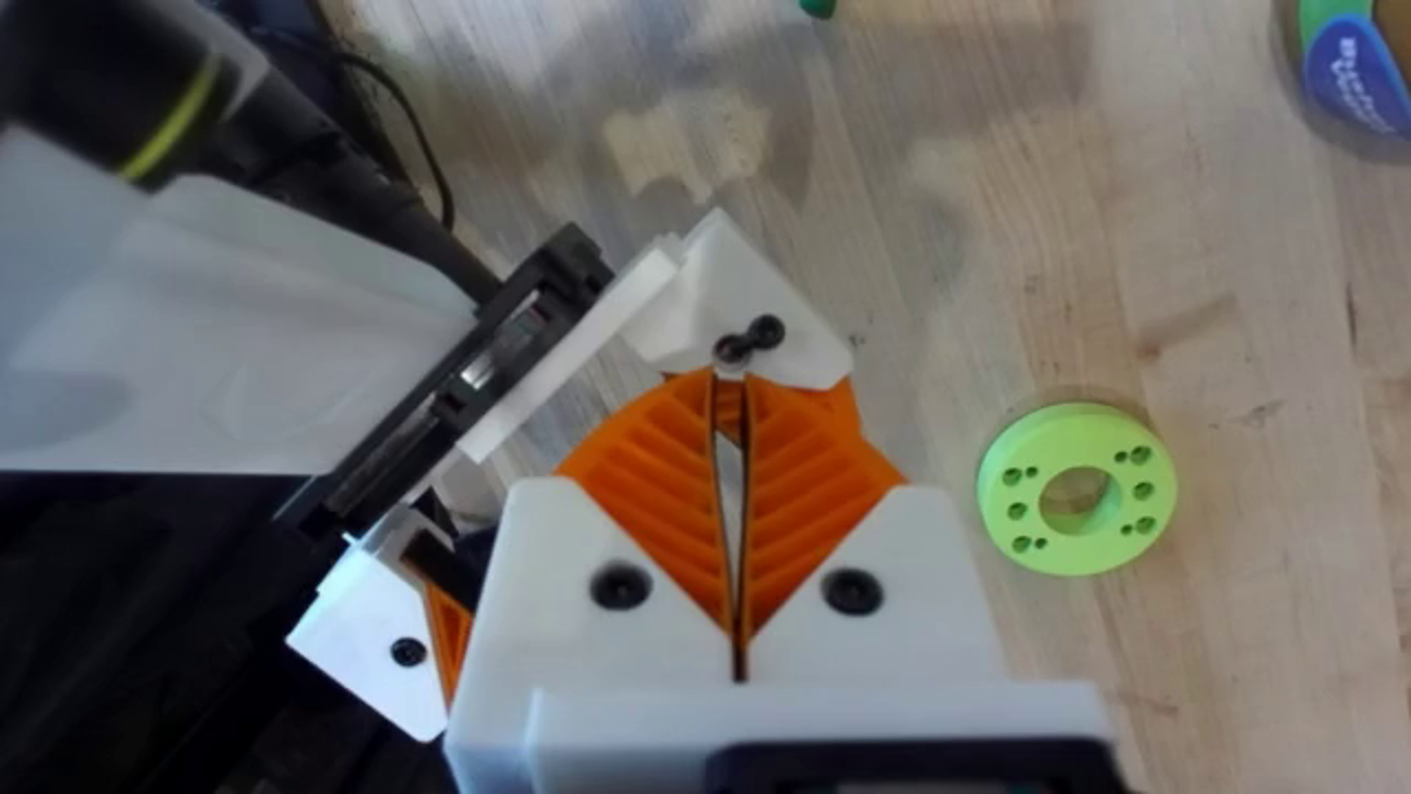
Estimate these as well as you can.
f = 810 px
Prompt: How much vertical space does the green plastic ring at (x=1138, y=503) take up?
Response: 0.020 m

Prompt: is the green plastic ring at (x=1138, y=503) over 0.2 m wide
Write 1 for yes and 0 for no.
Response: 0

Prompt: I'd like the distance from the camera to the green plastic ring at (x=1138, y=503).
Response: 0.381 m

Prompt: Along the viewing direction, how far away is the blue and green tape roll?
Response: 0.272 m

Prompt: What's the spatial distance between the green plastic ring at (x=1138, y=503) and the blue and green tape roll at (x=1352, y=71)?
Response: 0.196 m

